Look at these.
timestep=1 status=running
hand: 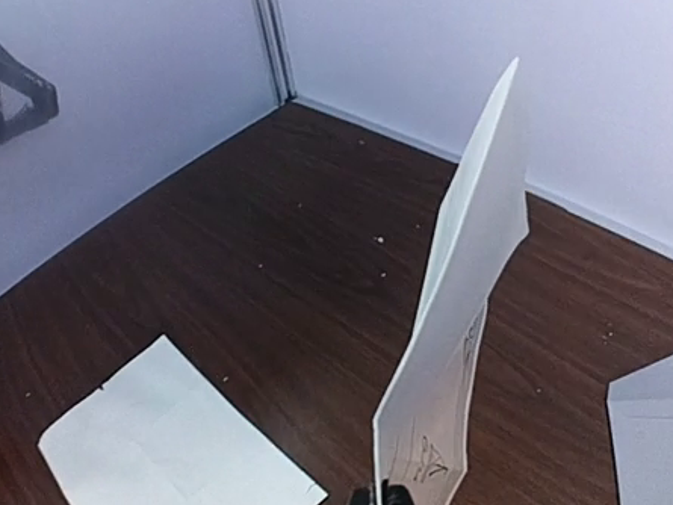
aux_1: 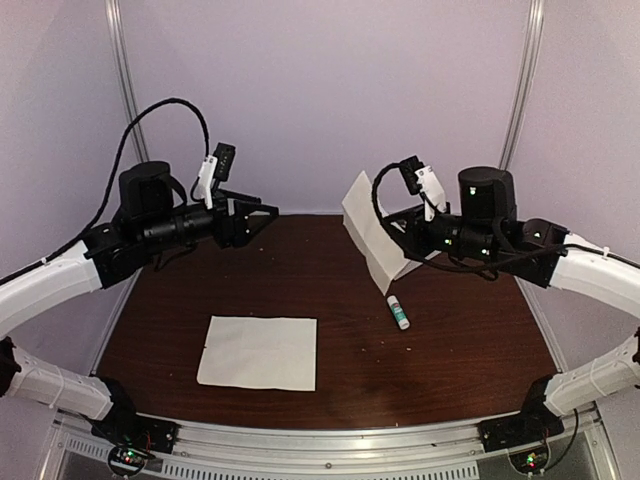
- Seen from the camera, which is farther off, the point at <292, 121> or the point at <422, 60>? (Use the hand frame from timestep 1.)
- the point at <292, 121>
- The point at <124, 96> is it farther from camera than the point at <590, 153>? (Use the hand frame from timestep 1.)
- yes
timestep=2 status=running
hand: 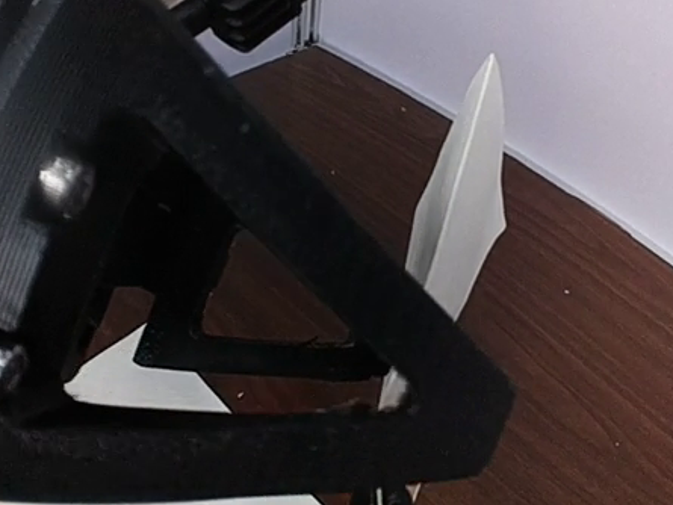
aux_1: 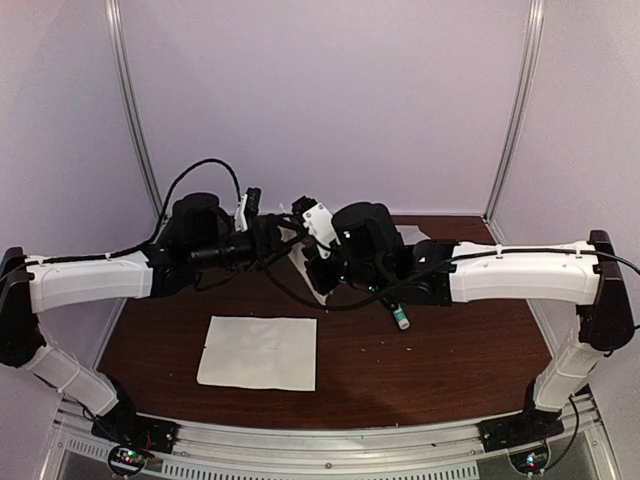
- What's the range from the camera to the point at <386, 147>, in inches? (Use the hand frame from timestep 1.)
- 29in
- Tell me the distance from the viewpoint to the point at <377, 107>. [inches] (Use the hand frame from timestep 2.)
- 25in
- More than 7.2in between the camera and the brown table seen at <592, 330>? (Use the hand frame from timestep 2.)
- yes
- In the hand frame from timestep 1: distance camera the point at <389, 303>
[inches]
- 21in
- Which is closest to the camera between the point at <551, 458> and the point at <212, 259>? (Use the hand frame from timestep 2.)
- the point at <212, 259>
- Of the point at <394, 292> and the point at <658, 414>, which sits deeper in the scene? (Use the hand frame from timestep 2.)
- the point at <658, 414>
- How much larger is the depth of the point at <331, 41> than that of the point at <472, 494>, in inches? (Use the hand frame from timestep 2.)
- 17in
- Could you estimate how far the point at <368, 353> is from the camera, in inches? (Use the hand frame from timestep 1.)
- 19in
